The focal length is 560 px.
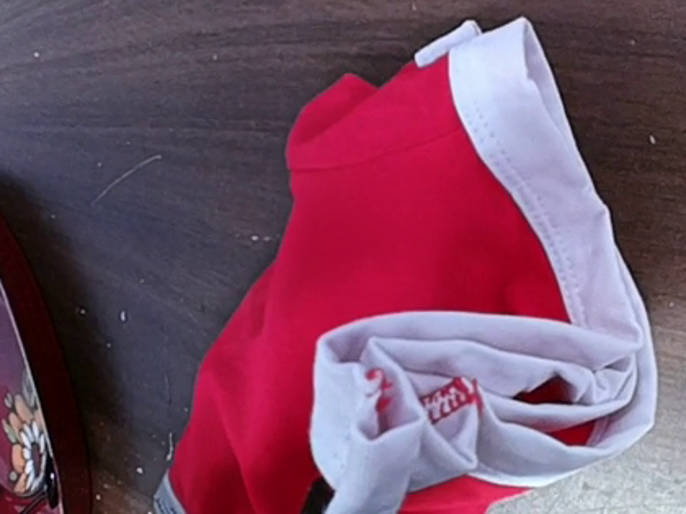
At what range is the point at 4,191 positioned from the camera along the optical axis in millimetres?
289

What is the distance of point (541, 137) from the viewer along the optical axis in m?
0.12

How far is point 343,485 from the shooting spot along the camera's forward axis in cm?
8.1

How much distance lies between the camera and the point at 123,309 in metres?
0.24

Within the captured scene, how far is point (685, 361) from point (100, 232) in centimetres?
23.7

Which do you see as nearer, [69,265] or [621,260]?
[621,260]

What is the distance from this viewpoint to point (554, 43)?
0.447 feet

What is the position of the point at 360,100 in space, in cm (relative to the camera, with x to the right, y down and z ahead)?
(0.5, -4.4, 15.3)

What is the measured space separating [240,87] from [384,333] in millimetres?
124

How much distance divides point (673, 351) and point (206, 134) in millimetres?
173

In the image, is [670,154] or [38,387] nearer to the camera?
[670,154]

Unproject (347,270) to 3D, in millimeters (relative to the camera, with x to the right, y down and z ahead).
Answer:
(1, 3, 143)

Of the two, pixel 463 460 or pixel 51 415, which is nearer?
pixel 463 460

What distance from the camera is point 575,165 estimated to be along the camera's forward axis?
123mm

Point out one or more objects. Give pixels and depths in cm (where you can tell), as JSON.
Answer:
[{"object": "broad white waistband", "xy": [569, 240], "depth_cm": 12.8}, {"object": "underwear", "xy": [365, 289]}]

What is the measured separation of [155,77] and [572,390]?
19.1cm

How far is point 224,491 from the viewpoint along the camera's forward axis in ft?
0.55

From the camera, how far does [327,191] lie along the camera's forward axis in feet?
0.49
